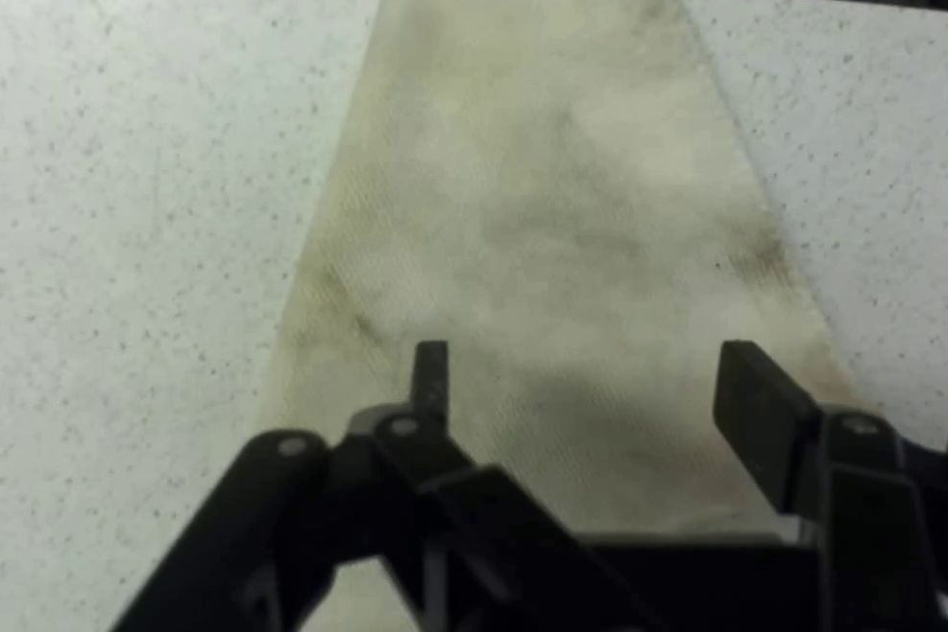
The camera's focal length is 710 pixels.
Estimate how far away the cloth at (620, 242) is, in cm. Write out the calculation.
True span ≈ 17.0 cm
Edge pixels: (335, 155), (815, 303)
Span in the image = √((815 - 335)² + (303 - 155)²) = 502 px
Depth = focal length · true span / span in the image = 710 · 17.0 / 502 = 24.0 cm
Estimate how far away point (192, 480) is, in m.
0.25
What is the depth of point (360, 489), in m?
0.12
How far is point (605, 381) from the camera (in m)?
0.24
